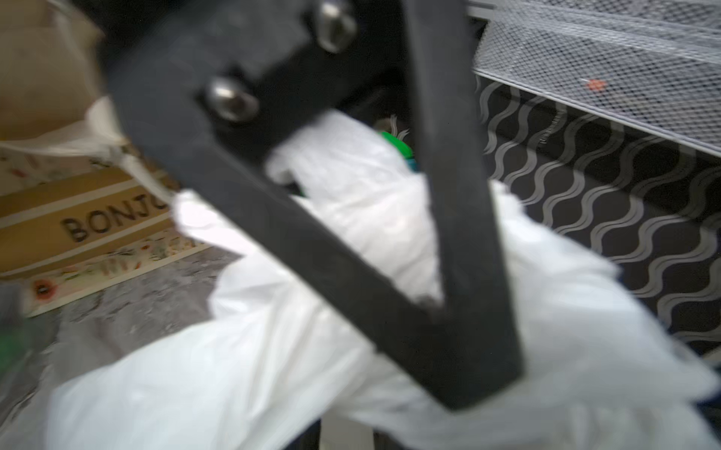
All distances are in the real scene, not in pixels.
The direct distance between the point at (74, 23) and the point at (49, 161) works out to 133 millimeters.
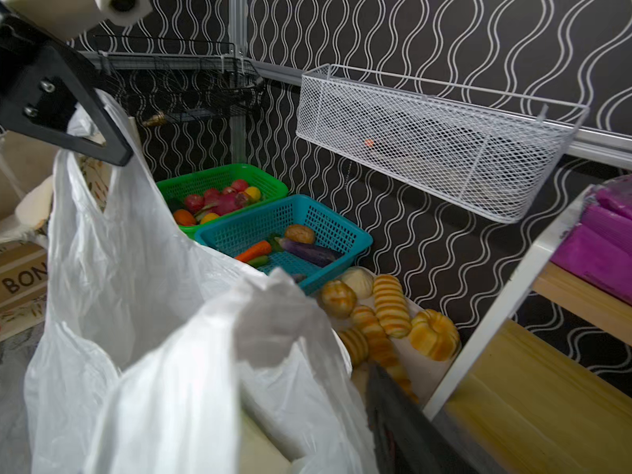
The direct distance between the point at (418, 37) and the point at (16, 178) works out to 721 millimeters.
